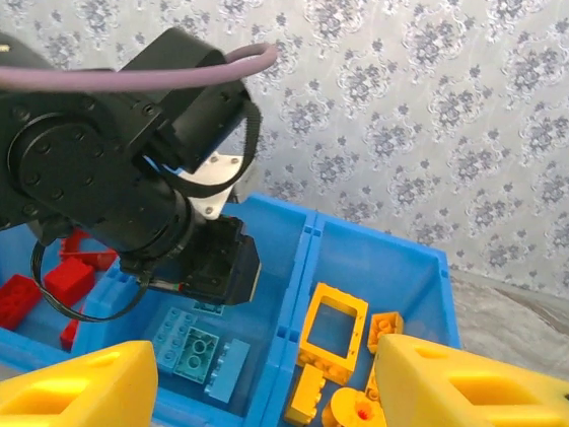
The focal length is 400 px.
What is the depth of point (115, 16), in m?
0.497
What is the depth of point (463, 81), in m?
0.463
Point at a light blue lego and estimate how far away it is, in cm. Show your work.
Pixel: (200, 347)
Opposite edges: (187, 378), (205, 332)
Span in the image = √((205 - 187)² + (378 - 332)²) = 49 px
True span ≈ 4.7 cm
Distance = focal length · true span / span in the image = 400 · 4.7 / 49 = 38.4 cm
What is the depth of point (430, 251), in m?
0.442
